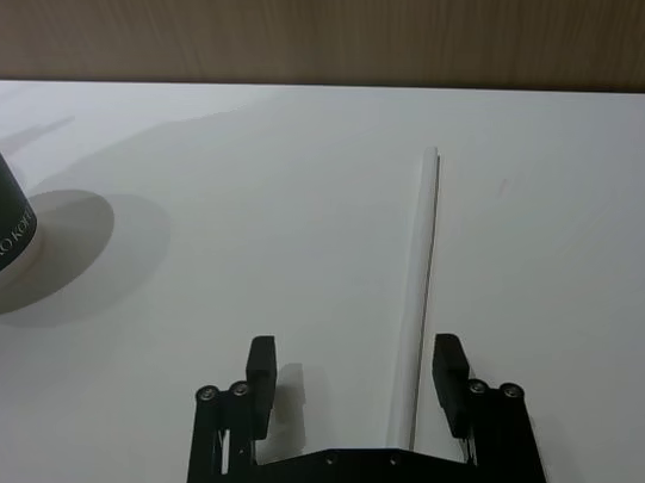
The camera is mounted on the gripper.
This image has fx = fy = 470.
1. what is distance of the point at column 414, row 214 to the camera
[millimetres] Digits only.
245
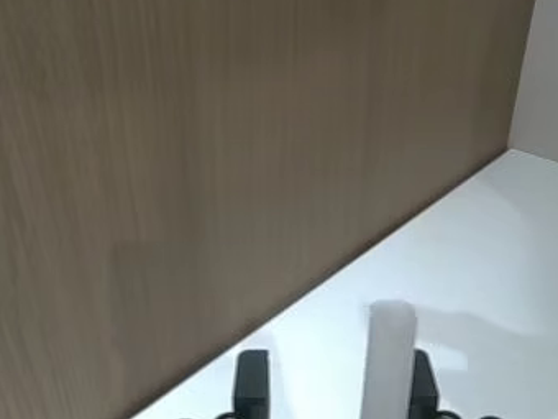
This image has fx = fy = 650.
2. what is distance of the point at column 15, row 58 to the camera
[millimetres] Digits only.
262
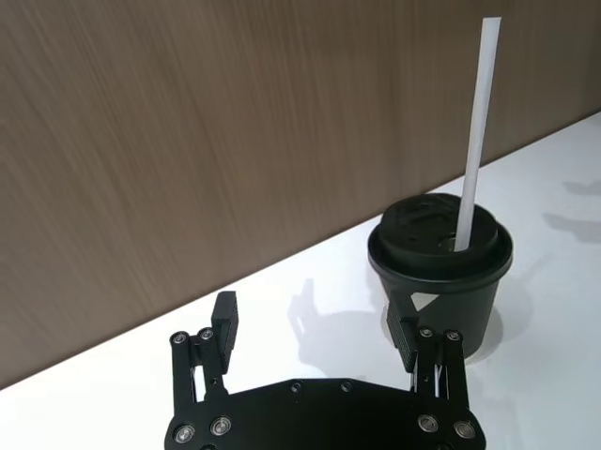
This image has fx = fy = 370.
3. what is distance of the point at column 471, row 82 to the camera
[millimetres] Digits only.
475
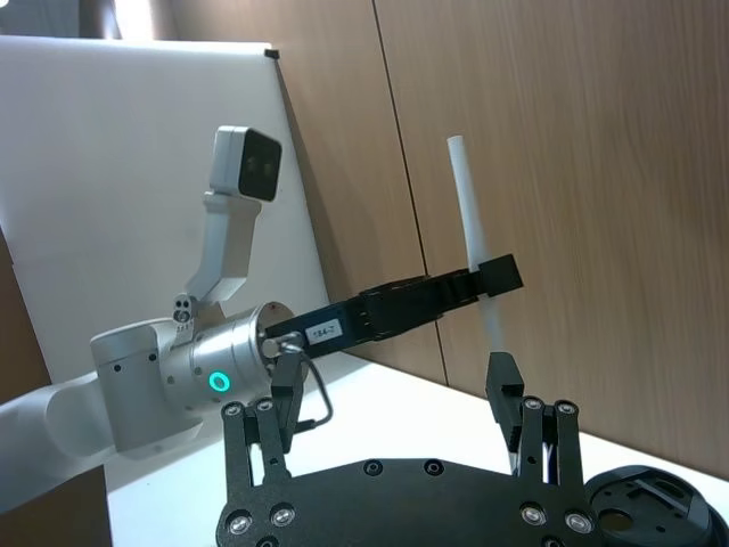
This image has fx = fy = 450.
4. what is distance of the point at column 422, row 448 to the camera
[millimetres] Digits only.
582
